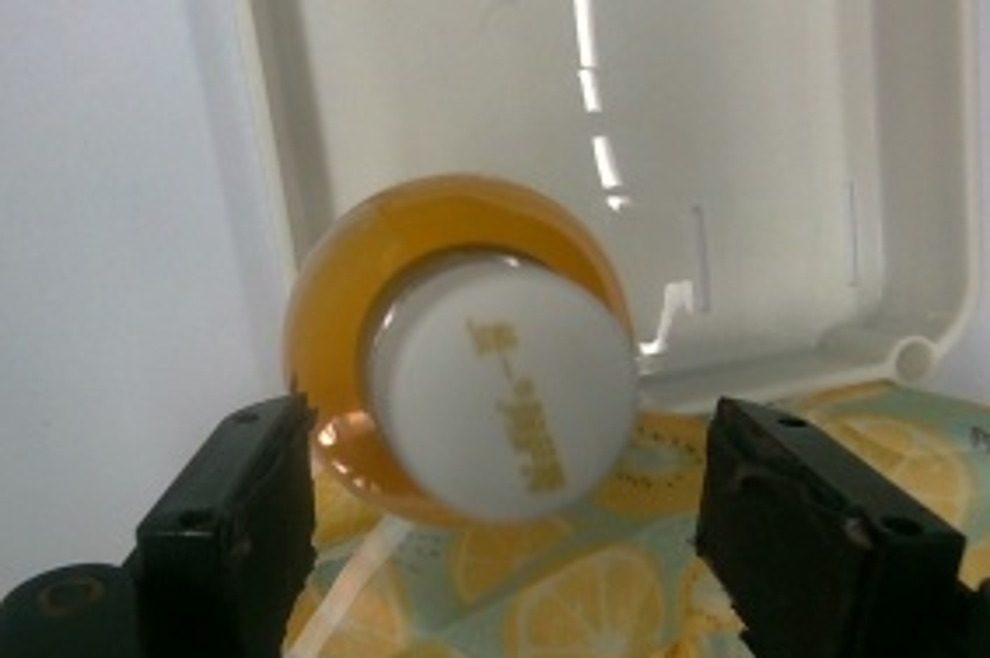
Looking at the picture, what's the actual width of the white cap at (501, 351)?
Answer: 3.0 cm.
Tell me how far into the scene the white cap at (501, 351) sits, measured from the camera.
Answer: 8.6 cm.
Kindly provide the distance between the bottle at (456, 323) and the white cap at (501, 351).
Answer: 0.6 cm.
